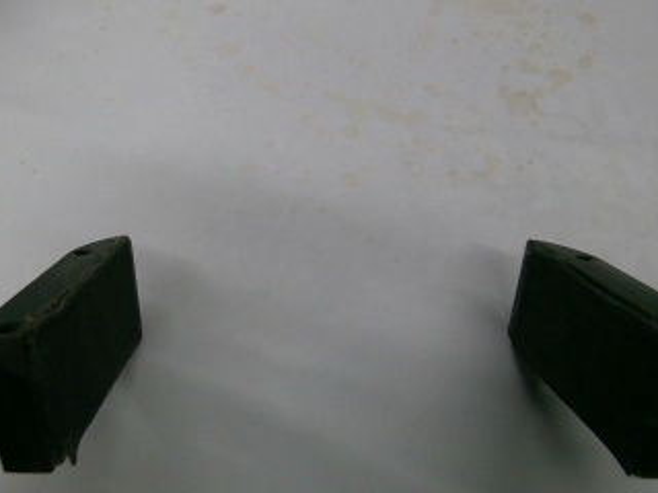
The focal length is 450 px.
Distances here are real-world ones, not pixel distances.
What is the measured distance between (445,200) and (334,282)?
38 millimetres

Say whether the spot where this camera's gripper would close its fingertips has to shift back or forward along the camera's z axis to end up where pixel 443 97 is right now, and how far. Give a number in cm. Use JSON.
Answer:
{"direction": "forward", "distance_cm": 2.5}

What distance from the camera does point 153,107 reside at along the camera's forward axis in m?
0.127

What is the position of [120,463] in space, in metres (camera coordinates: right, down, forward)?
(-0.043, 0.045, 0.088)

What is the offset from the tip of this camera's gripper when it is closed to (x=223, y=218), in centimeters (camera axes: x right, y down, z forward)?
(-2.5, -1.4, 0.1)

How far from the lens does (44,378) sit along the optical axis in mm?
58

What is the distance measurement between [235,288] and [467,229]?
0.061m

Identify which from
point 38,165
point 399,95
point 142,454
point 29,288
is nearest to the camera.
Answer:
point 29,288

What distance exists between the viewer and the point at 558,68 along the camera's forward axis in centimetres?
14.8

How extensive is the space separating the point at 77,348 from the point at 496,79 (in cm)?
13.7

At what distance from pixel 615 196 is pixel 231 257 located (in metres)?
0.104

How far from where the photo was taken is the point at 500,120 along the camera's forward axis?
0.445ft

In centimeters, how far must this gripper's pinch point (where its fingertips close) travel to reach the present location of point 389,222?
2.2

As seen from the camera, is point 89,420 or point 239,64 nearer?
point 89,420

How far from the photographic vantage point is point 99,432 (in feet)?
0.292

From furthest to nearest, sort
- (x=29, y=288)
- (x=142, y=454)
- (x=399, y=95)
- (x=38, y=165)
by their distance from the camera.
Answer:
(x=399, y=95) > (x=38, y=165) > (x=142, y=454) > (x=29, y=288)

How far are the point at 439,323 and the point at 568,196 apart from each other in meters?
0.053

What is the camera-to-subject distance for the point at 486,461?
0.310ft

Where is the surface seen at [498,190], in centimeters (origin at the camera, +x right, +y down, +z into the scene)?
(4.5, -1.5, 12.4)

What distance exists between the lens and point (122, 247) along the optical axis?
3.22 inches

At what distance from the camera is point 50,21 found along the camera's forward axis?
0.139 metres

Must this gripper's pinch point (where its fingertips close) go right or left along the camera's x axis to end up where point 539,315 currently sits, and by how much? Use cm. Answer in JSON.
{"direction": "right", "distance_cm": 4.0}

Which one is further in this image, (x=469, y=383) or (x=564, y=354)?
(x=469, y=383)

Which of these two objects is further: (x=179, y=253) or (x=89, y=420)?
(x=179, y=253)

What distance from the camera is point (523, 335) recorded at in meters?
0.093

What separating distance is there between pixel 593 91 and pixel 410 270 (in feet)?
0.287

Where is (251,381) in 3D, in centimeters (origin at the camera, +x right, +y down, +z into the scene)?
(-1.7, 3.0, 9.7)
